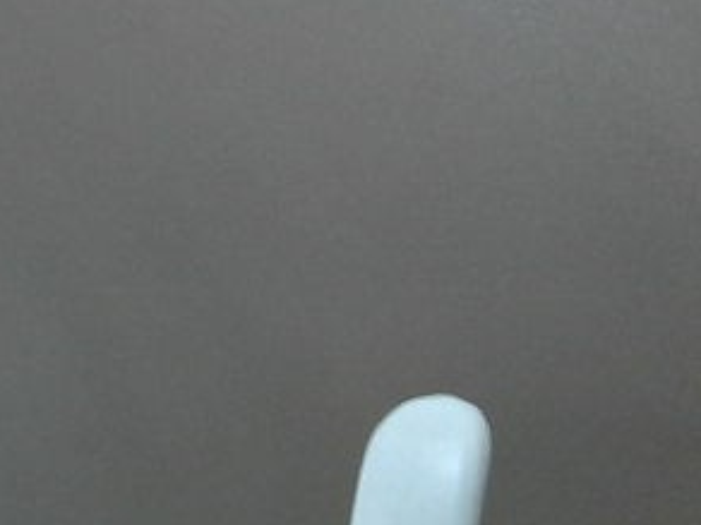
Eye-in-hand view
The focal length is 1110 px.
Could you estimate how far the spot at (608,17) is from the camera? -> Close to 25.5 cm.
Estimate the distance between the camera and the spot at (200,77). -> Close to 28.3 cm.
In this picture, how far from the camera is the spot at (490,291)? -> Depth: 25.3 cm.
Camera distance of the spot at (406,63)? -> Roughly 26.8 cm from the viewpoint.
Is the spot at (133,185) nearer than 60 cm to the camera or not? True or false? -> true
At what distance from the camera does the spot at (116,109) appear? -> Somewhere near 28.9 cm.
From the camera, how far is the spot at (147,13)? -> Looks like 29.1 cm.
